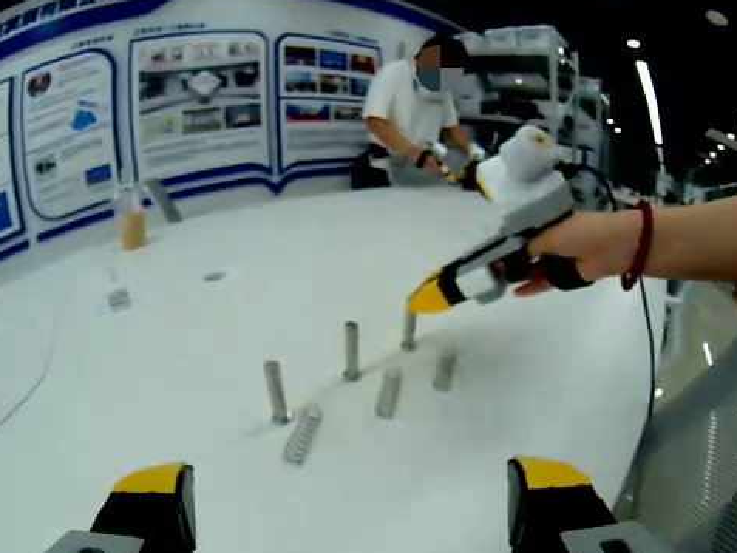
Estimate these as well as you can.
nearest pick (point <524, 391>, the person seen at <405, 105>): Point <524, 391>
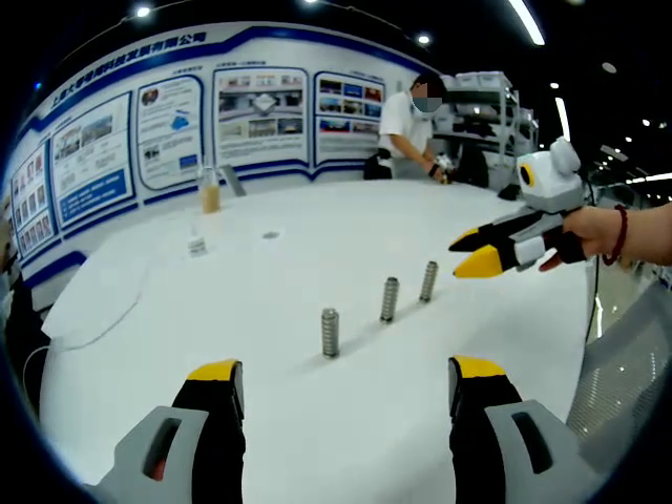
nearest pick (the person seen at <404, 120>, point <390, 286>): Point <390, 286>
